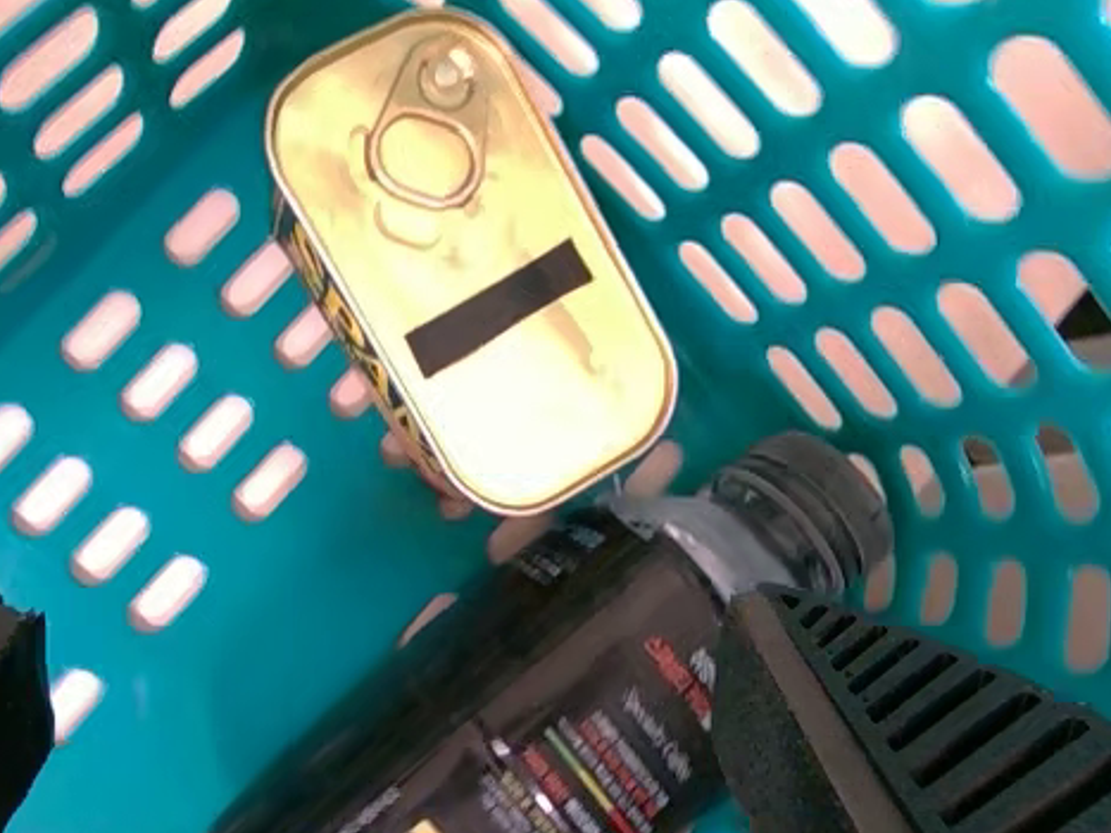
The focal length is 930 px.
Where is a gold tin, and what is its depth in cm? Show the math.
Location: (467, 262)
Endpoints: (338, 44), (586, 489)
Size in pixels = sqrt((586 - 338)^2 + (489 - 44)^2) = 509 px
True size ≈ 10.2 cm
Depth = focal length * true size / size in pixels = 930 * 10.2 / 509 = 18.6 cm
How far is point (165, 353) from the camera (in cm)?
22.6
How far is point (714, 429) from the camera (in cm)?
25.4
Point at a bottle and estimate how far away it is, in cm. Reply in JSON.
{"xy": [481, 777], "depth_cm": 18.1}
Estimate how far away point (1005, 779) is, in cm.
8.1
